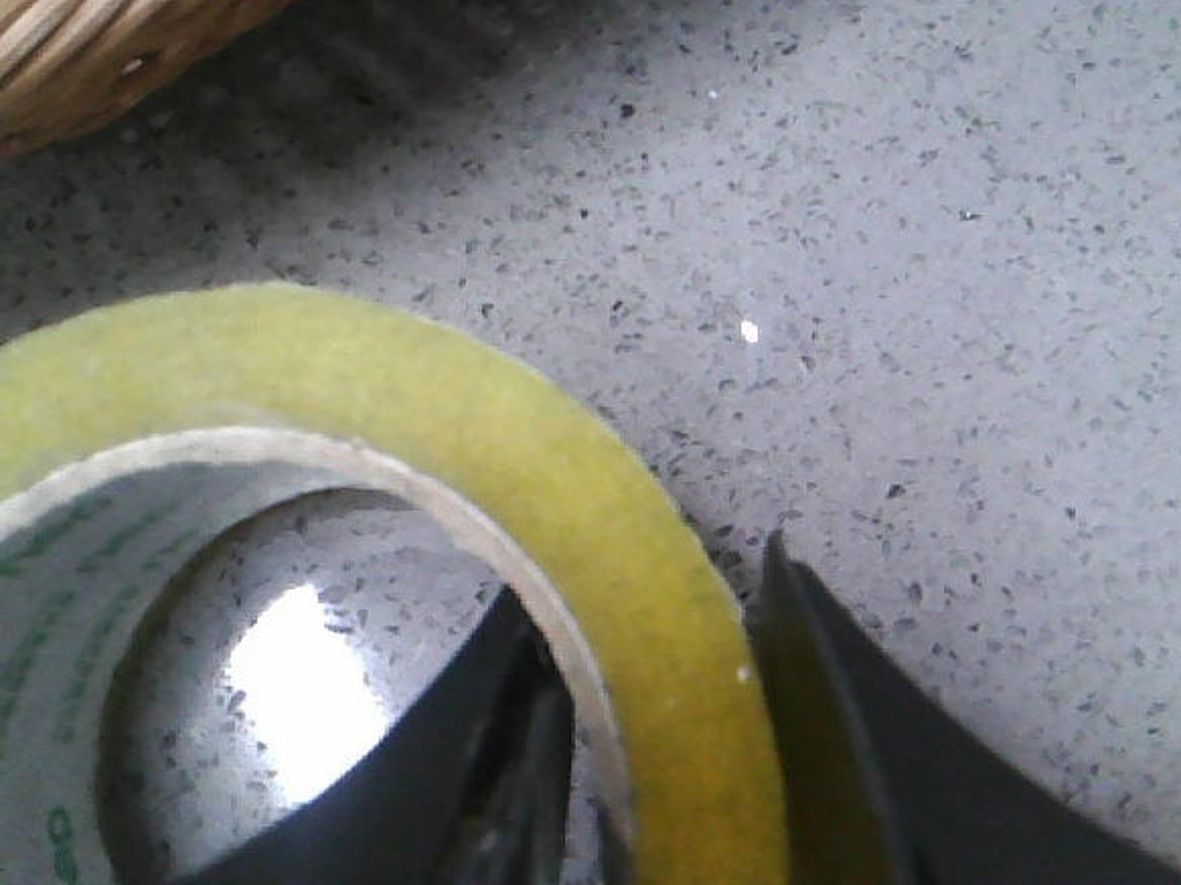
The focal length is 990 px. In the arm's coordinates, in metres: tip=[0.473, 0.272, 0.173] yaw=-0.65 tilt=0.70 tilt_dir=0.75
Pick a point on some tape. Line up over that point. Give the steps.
Tape: at (165, 418)
Going straight down, the gripper lands at: (667, 649)
Error right in the picture ≈ -0.051 m
Error up in the picture ≈ 0.021 m
Picture right, in the arm's axes = (cos(yaw), sin(yaw)) = (cos(-0.65), sin(-0.65)) = (0.796, -0.605)
Picture up, in the arm's axes = (-sin(yaw), cos(yaw)) = (0.605, 0.796)
Move = error right * picture right + error up * picture up = -0.051 * (0.796, -0.605) + 0.021 * (0.605, 0.796) = (-0.028, 0.048) m
Goal = tip + move = (0.473, 0.272) + (-0.028, 0.048) = (0.445, 0.320) m
Length of the move = sqrt((-0.028)^2 + 0.048^2) = 0.056 m
Lined up before moving (within 0.02 m)? 0.056 >= 0.02, so no
